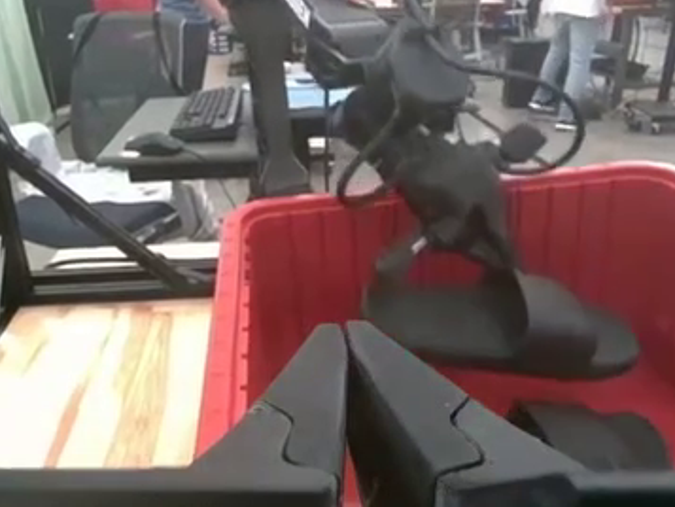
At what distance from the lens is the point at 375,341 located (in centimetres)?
9.5

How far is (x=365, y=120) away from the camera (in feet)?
1.67

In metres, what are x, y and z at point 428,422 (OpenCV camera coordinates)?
(0.010, 0.019, 0.070)

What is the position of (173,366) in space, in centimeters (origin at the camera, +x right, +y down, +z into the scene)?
(-19.3, 13.1, 70.5)

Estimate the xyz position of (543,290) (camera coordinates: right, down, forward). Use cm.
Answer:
(17.1, 3.1, 53.0)

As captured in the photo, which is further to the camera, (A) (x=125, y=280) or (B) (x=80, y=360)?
(A) (x=125, y=280)

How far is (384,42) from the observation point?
0.49 m

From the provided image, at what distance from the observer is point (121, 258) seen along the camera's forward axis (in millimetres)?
914

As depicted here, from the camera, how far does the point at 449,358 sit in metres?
0.52

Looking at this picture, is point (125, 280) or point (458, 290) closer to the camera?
point (458, 290)

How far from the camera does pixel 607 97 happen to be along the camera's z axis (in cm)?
495.9

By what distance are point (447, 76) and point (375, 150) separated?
0.274 feet

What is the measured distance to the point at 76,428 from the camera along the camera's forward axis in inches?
23.89

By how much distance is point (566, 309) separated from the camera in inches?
20.63

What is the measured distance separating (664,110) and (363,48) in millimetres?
4944

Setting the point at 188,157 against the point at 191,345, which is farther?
the point at 188,157

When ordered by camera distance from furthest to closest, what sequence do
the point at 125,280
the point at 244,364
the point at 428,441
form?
the point at 125,280 → the point at 244,364 → the point at 428,441

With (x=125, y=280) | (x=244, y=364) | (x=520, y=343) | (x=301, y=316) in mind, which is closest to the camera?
(x=244, y=364)

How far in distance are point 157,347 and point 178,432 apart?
16.1 cm

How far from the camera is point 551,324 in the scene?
0.51 m

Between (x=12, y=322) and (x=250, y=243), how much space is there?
0.43m

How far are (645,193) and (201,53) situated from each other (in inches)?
67.45

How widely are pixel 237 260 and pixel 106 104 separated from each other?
1.70 m
